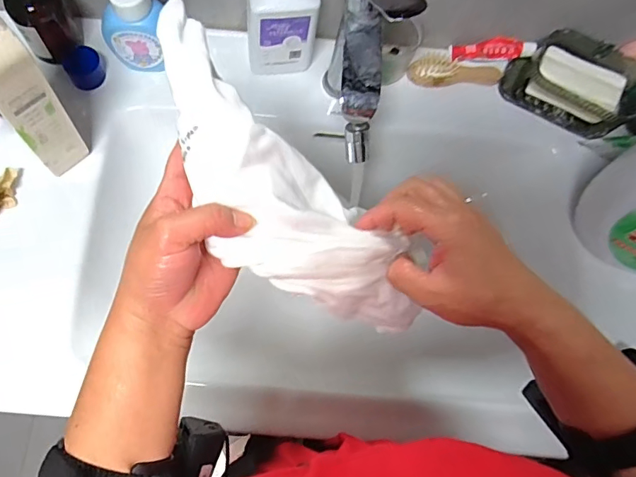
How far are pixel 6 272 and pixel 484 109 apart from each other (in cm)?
67.6

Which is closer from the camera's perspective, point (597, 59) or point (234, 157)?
point (234, 157)

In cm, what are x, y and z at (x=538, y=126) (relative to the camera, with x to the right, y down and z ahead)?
(28.1, -14.4, 65.2)

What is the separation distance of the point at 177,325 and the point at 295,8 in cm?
39.8

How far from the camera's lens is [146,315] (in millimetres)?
281

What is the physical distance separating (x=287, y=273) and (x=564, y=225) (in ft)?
1.461

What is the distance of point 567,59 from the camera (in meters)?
0.640

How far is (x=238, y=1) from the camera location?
1.931 ft

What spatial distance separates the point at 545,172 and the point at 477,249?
37.7 centimetres

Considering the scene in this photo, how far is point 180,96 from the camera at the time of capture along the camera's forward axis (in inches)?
11.04

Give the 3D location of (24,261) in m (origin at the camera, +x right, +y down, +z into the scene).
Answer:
(-0.414, 0.033, 0.605)

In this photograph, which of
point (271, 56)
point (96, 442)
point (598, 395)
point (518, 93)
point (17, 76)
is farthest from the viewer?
point (518, 93)

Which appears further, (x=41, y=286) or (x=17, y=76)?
(x=41, y=286)

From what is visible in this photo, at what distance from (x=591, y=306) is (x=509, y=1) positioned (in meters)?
0.402

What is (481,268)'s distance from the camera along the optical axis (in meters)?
0.323

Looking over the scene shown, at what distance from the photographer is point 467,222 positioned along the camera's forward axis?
1.082ft

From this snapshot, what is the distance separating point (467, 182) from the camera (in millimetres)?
656

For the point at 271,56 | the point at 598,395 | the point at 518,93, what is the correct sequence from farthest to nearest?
the point at 518,93 → the point at 271,56 → the point at 598,395

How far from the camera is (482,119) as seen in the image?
64.2cm

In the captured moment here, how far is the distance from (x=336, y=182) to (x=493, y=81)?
24.8cm

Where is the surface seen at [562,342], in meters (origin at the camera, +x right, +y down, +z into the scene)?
(0.156, 0.069, 0.322)

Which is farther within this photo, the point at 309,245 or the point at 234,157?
the point at 309,245

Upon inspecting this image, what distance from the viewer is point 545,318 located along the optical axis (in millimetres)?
325
